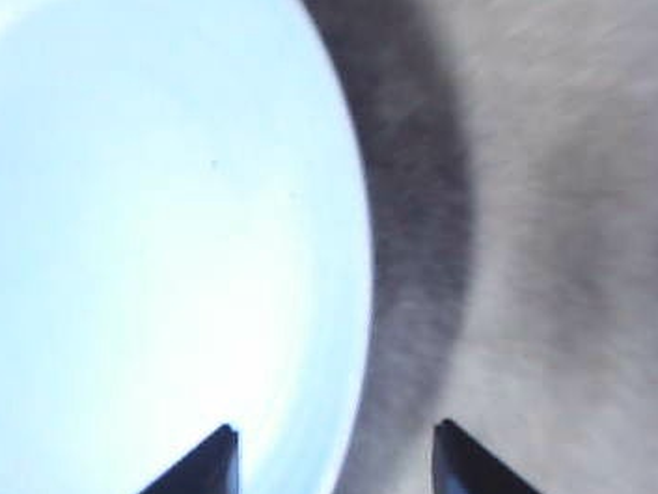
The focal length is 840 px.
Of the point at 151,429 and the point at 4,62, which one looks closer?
the point at 151,429

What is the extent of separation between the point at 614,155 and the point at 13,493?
0.180 meters

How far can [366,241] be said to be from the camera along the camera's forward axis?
0.172 meters

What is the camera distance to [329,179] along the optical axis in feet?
0.604

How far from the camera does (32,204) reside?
23.2cm

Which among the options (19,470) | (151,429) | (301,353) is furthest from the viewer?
(19,470)

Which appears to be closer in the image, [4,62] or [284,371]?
[284,371]

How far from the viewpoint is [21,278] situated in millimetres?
234

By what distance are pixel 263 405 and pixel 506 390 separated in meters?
0.057

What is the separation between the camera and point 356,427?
185 mm

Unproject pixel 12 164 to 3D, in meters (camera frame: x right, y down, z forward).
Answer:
(-0.089, -0.023, 0.237)

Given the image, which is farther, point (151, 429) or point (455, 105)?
point (151, 429)

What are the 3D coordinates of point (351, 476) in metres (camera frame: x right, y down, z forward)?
(0.005, 0.050, 0.185)

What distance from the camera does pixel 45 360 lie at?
22.9cm

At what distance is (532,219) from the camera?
16.6 cm

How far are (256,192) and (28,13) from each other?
0.294ft

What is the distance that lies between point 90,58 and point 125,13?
1.6cm

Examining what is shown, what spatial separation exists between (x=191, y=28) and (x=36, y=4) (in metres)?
0.053

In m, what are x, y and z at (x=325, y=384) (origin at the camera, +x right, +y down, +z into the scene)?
(-0.001, 0.030, 0.181)

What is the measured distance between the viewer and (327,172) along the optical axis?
18.4cm

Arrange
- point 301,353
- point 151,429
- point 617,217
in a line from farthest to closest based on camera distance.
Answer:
point 151,429 → point 301,353 → point 617,217

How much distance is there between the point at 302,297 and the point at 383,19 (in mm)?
63

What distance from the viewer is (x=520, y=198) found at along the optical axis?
0.548 feet
